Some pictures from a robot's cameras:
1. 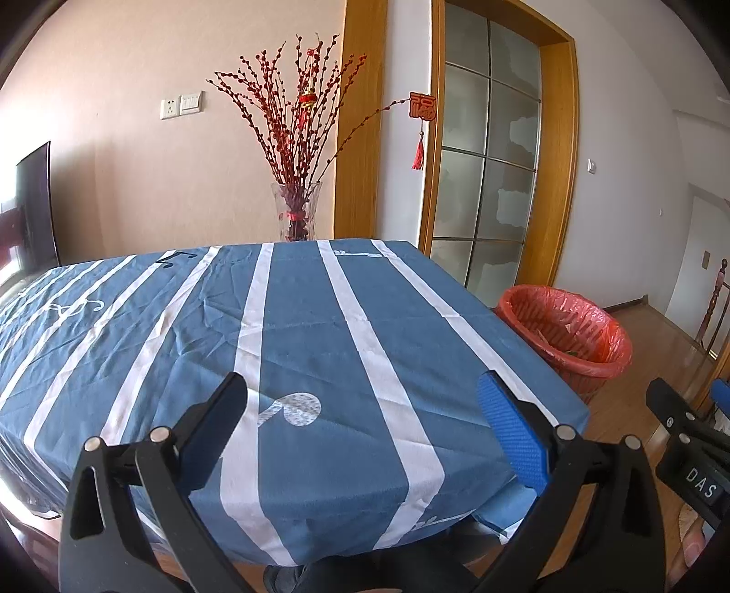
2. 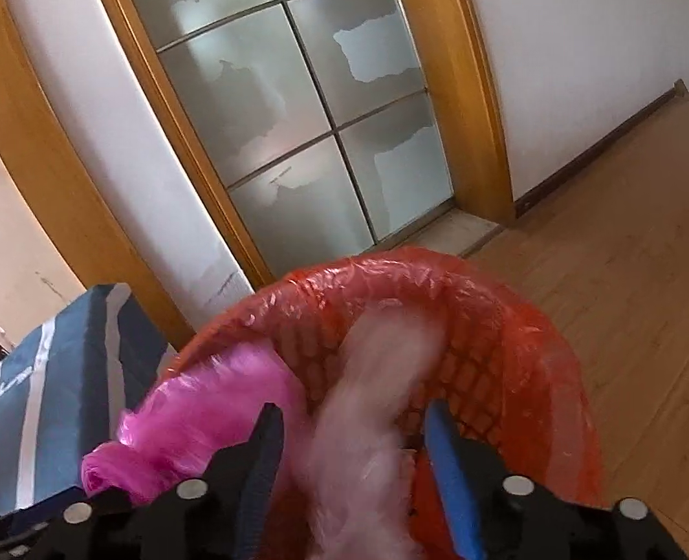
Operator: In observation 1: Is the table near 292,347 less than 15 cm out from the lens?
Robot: No
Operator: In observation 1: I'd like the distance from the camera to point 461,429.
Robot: It's about 20.9 cm away.
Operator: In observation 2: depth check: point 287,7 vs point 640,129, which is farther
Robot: Point 640,129.
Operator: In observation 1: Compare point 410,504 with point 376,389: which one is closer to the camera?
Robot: Point 410,504, by the look of it.
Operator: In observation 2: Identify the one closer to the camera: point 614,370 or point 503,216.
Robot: The nearer one is point 614,370.
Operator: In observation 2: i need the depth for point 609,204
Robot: 144.1 cm or so.
